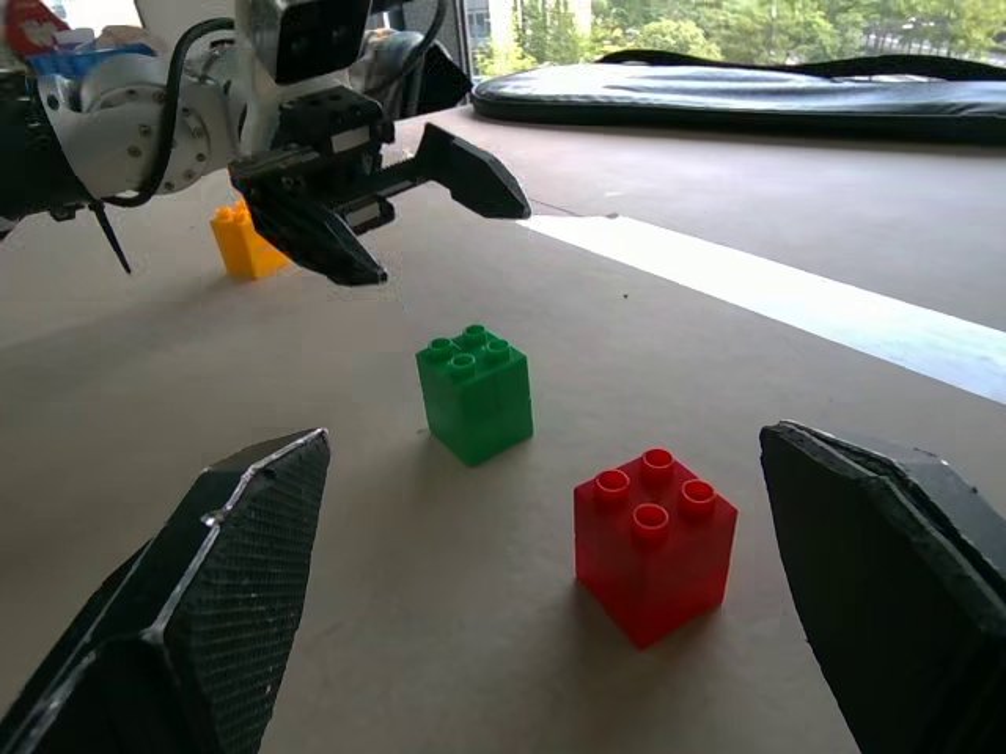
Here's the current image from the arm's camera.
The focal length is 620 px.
With the camera looking straight north, which compass direction, west or east, leads from the red cube at (654, 527) toward the green cube at (473, 376)?
Answer: West
To widen the gap between the green cube at (473, 376) and the red cube at (654, 527), which way in the picture should the green cube at (473, 376) be slid, left or right?
Answer: Left
After exchanging the positions of the red cube at (654, 527) and the green cube at (473, 376), would the camera see the green cube at (473, 376) as the more distant of the two?
Answer: No
If a horizontal line swept down the image from its top edge, which would it touch first, the green cube at (473, 376) or the red cube at (654, 527)?
Answer: The green cube
